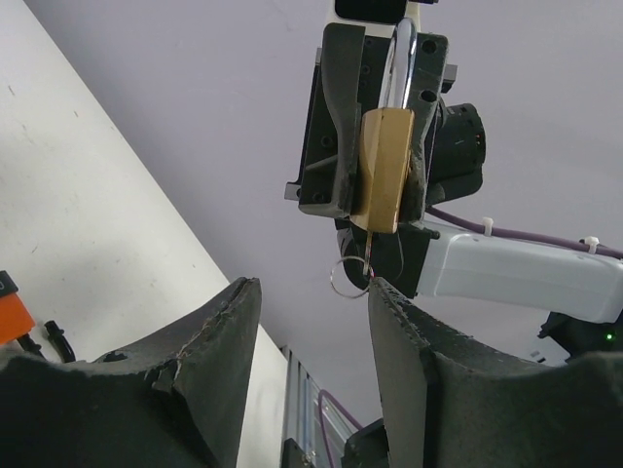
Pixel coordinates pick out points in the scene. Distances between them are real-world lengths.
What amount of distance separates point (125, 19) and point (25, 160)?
318 millimetres

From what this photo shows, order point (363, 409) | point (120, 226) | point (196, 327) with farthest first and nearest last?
point (363, 409), point (120, 226), point (196, 327)

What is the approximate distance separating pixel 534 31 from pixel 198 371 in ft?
2.164

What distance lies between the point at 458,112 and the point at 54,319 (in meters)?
0.335

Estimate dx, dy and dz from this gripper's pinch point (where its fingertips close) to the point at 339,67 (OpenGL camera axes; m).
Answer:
(0.013, 0.101, -0.037)

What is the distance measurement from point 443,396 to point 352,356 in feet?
2.250

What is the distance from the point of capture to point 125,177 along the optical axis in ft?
1.595

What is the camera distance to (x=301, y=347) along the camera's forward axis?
2.313ft

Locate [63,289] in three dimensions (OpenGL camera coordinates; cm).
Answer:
(-19.9, -4.1, -30.3)

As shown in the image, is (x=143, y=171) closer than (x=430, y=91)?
No

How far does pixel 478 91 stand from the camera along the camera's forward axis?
563 mm

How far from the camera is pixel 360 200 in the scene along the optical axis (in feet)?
0.414

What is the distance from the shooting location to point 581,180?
1.983 ft

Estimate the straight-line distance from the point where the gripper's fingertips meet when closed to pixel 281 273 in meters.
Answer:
0.516

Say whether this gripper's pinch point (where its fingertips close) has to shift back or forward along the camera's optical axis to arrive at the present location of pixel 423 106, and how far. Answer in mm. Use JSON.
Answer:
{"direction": "forward", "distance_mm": 23}

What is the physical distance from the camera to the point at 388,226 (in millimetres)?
122

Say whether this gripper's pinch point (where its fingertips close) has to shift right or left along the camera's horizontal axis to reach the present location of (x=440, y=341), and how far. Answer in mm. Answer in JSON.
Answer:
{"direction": "right", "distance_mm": 28}

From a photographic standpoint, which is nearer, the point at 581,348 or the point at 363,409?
the point at 581,348

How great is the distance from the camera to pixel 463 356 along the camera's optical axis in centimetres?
7.3

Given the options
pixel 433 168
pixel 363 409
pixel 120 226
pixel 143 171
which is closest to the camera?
pixel 433 168

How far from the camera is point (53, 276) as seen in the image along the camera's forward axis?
0.984ft

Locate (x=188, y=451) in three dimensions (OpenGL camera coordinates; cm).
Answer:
(-2.4, -4.2, -7.4)

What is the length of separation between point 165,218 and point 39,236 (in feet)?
0.726

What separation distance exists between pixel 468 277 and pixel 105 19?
1.952ft

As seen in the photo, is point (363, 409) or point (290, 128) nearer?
point (290, 128)

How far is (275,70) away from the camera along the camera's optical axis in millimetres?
570

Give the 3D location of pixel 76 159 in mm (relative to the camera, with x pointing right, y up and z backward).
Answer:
(-257, 85, -412)
